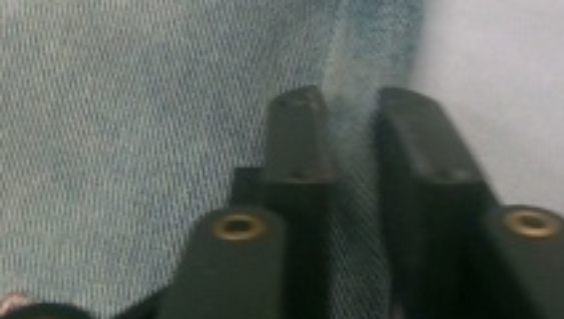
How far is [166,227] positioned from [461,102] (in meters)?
0.061

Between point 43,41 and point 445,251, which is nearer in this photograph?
point 445,251

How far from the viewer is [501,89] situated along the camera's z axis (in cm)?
11.3

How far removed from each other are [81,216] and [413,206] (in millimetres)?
58

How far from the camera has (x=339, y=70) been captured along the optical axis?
10.3 centimetres

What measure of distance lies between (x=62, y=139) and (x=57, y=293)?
0.028 metres

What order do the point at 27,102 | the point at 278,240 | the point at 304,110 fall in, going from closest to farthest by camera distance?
the point at 278,240
the point at 304,110
the point at 27,102

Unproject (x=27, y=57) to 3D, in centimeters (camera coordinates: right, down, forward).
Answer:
(-5.0, -2.0, 11.6)

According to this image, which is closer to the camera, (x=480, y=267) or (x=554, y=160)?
(x=480, y=267)

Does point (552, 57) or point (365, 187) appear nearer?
point (365, 187)

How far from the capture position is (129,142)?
10.5 centimetres

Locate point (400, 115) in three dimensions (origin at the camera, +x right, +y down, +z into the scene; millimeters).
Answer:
(18, -7, 87)

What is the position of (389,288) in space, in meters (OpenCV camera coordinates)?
(0.016, 0.019, 0.087)

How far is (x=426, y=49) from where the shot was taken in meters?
0.110

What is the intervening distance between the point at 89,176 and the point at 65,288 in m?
0.019

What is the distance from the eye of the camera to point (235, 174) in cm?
9.1

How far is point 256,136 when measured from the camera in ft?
0.332

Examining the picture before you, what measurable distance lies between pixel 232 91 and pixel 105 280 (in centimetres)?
3.9

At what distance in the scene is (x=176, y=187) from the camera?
0.328 feet

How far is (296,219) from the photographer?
7.5cm

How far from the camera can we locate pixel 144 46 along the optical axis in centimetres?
11.3

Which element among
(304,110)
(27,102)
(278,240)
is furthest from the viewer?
(27,102)
